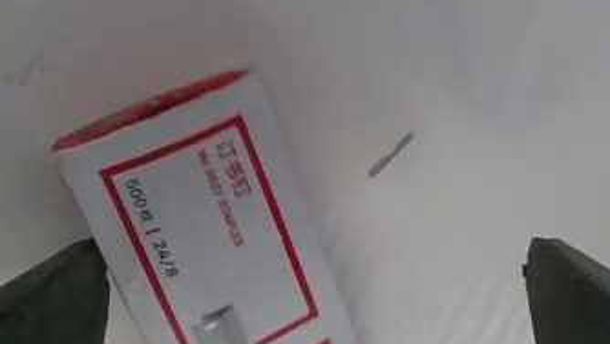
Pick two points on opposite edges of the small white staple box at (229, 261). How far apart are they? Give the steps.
Actual size ≈ 3.6 cm
Edges: (128, 305), (310, 227)
Size in pixels = √((310 − 128)² + (305 − 227)²) = 198 px
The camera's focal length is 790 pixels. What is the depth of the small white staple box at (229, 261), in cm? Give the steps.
Distance = focal length × actual size ÷ size in pixels = 790 × 3.6 ÷ 198 = 14.4 cm
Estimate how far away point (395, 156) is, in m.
0.164
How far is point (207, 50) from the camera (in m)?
0.148
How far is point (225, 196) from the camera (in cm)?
14.1
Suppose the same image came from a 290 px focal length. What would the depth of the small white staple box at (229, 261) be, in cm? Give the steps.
Distance = focal length × actual size ÷ size in pixels = 290 × 3.6 ÷ 198 = 5.3 cm
